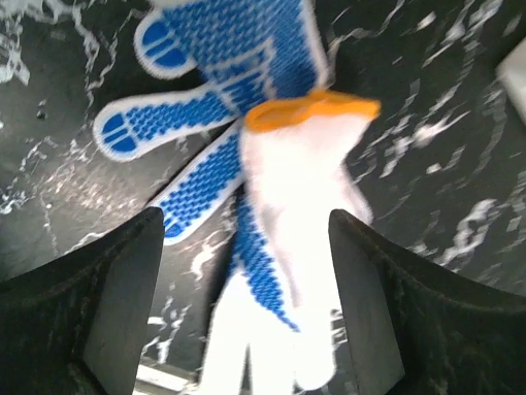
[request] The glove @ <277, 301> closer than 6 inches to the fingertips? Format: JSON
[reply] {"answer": true}
